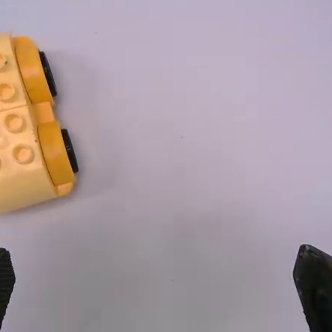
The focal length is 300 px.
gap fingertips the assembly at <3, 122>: 10 centimetres
